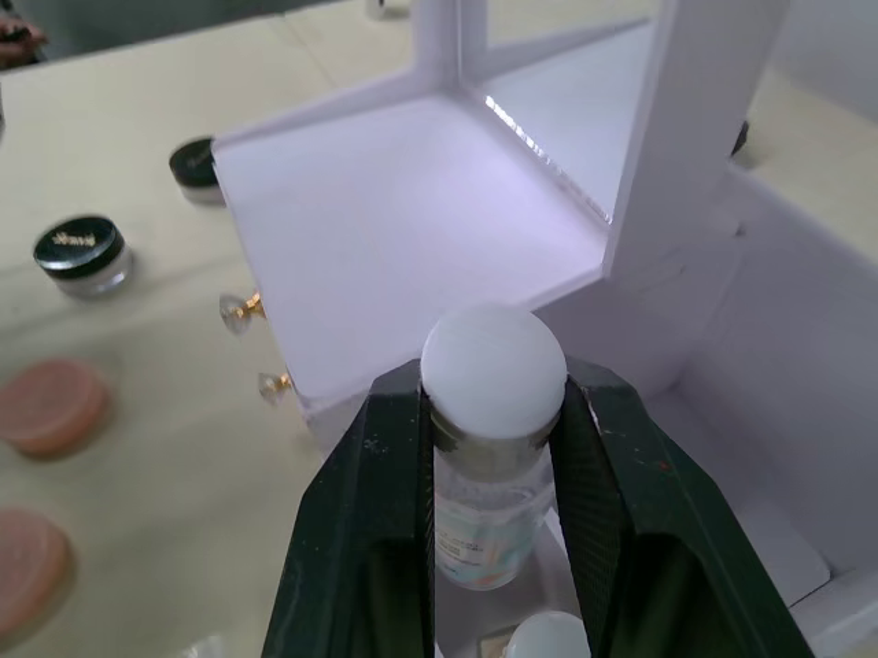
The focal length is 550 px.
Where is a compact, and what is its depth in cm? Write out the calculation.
Pixel: (84, 254)
Edges: (52, 278), (121, 233)
Apparent size = √((121 − 52)² + (278 − 233)²) = 82 px
Physical size ≈ 5.1 cm
Distance from the camera = focal length × physical size ÷ apparent size = 550 × 5.1 ÷ 82 = 34.2 cm
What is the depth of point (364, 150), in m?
0.250
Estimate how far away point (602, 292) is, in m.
0.186
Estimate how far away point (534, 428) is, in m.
0.078
